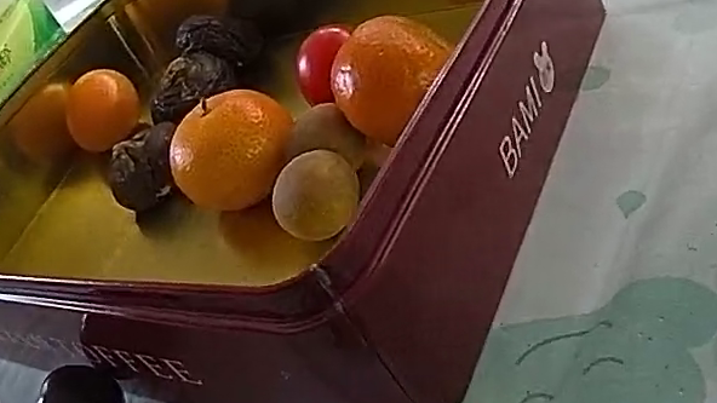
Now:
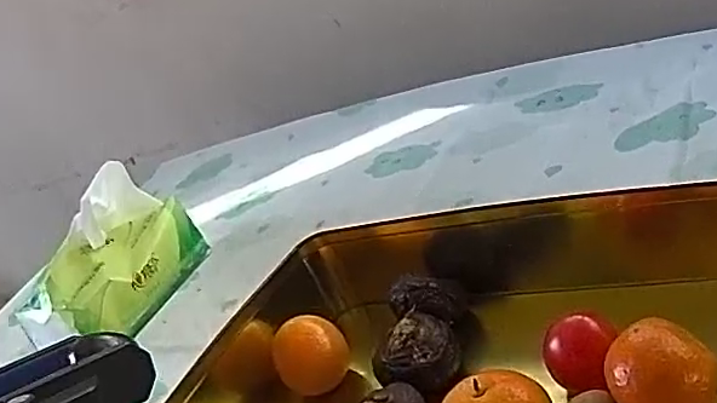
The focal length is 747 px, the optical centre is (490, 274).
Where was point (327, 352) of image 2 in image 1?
[114, 103]
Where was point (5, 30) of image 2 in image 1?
out of view
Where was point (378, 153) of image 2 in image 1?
out of view
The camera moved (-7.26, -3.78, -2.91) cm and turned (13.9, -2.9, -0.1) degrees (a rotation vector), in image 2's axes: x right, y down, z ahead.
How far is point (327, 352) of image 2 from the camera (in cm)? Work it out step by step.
In image 1: (114, 103)
Lens distortion: too large to triangulate
Depth by eye ≈ 33.0 cm
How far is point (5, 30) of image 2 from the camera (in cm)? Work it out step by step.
In image 1: out of view, so can't triangulate
Depth by eye ≈ 104.9 cm
